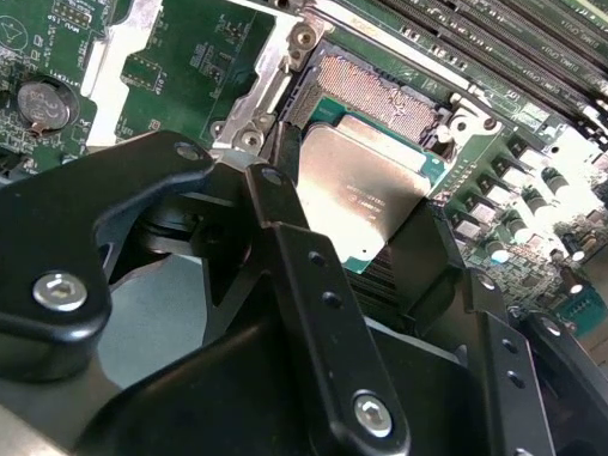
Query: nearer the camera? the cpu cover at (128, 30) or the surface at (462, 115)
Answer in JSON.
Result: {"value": "cpu cover at (128, 30)"}
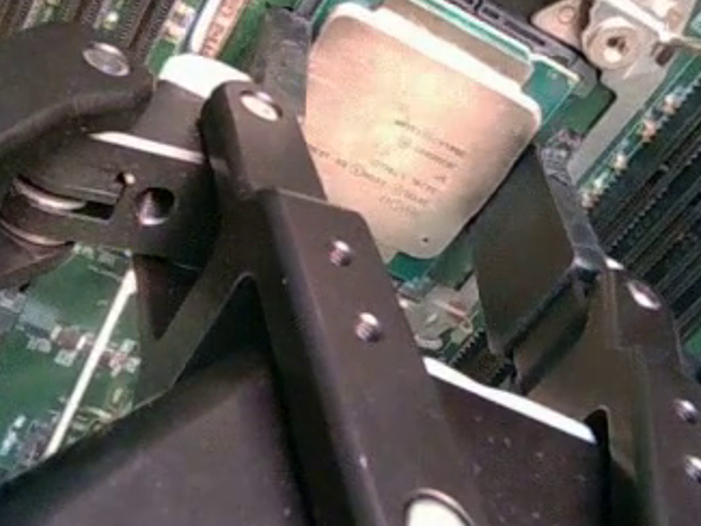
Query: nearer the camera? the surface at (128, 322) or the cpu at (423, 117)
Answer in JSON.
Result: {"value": "cpu at (423, 117)"}
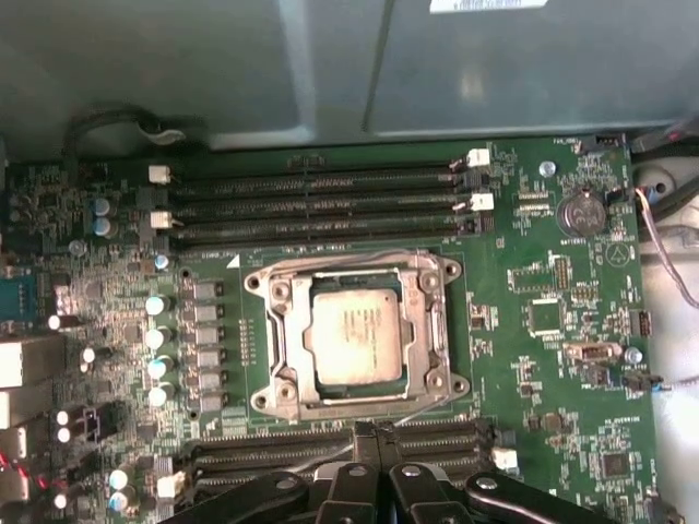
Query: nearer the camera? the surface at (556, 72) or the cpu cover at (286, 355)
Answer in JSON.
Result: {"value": "surface at (556, 72)"}
